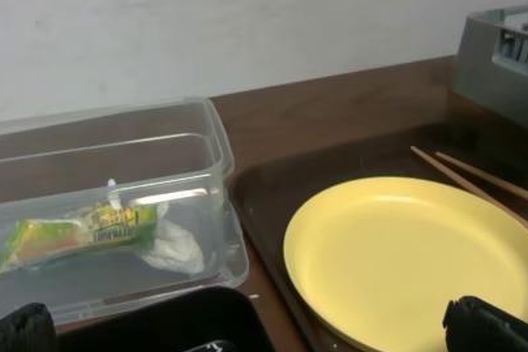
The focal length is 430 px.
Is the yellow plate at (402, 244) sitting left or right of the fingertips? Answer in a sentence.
To bring the tool in line with the yellow plate at (402, 244), nudge it right.
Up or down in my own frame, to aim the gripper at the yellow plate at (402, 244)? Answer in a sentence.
For pointing at the yellow plate at (402, 244), the required vertical shift in gripper coordinates is down.
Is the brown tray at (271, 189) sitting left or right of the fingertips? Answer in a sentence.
To bring the tool in line with the brown tray at (271, 189), nudge it right.
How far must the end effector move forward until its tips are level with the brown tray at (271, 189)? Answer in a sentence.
Only counting the approach direction, the brown tray at (271, 189) is forward of the fingertip plane by 29.2 centimeters.
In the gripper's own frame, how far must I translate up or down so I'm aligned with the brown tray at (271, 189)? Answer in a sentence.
For the arm to point straight at the brown tray at (271, 189), its up/down shift in the gripper's own frame is 12.4 centimeters down.
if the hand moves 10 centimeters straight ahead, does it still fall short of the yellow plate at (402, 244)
Yes.
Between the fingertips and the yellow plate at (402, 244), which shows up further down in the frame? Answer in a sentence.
The fingertips are further down in the frame.
